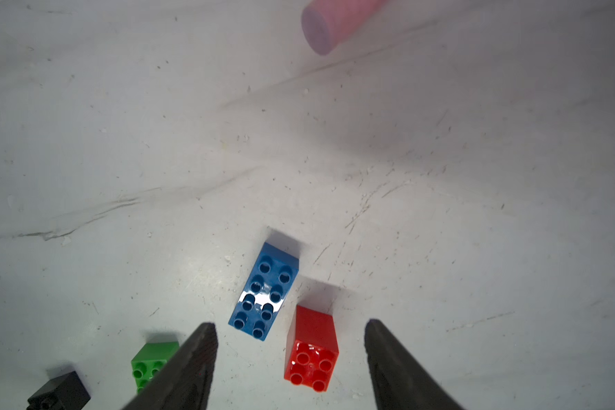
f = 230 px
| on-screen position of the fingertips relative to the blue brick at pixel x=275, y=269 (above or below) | below |
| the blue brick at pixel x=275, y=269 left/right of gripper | left |
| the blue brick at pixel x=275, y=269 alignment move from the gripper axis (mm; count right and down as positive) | (-11, 32) |
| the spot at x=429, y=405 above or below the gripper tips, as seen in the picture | below |
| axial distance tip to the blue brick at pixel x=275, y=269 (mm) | 73 |
